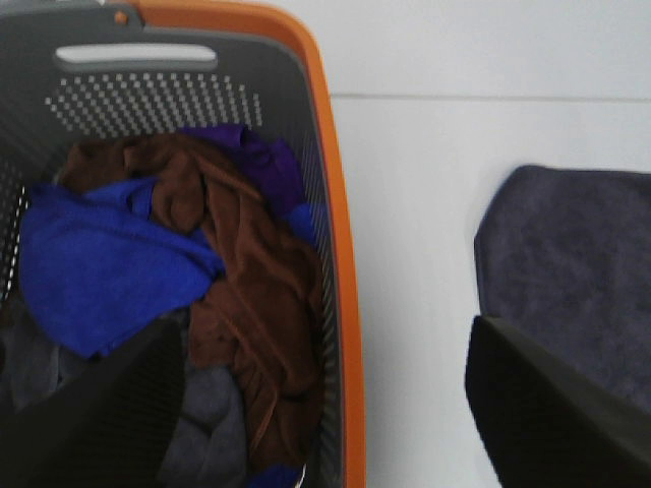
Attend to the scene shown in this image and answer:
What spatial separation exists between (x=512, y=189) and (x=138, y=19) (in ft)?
1.179

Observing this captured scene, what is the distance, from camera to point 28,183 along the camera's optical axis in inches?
17.08

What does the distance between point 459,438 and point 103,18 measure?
0.419 metres

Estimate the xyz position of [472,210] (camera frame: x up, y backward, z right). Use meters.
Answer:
(0.011, -0.495, 0.147)

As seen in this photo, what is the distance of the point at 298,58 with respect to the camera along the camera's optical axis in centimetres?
33.3

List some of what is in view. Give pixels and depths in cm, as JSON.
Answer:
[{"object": "basket", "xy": [337, 254], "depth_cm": 27.5}]

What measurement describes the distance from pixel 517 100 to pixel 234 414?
1.382 ft

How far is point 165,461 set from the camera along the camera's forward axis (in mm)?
339

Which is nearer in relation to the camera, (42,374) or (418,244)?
(42,374)

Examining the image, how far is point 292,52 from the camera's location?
0.337m

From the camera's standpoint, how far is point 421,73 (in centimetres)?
54.5

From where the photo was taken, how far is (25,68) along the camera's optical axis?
14.29 inches

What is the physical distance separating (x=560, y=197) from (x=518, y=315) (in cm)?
13.0

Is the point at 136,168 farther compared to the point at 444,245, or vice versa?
the point at 444,245

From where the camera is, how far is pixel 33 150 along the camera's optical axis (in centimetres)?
43.3

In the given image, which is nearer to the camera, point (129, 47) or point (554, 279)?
point (129, 47)

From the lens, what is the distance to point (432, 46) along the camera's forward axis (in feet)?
1.832

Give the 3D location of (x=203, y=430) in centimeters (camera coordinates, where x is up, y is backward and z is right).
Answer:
(-14.5, -35.0, -8.3)
